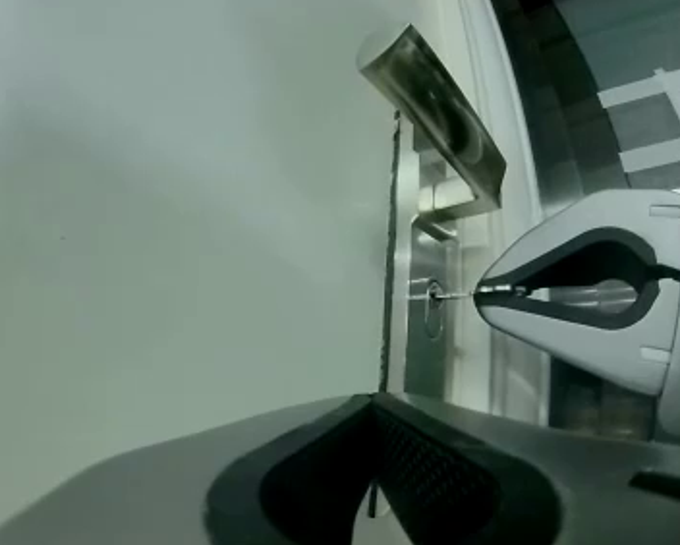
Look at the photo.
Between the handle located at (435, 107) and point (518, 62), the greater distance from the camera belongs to point (518, 62).
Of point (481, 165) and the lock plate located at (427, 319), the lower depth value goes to point (481, 165).
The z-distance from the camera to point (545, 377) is 23.4 centimeters.
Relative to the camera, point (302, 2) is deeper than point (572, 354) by 3.1 centimeters.
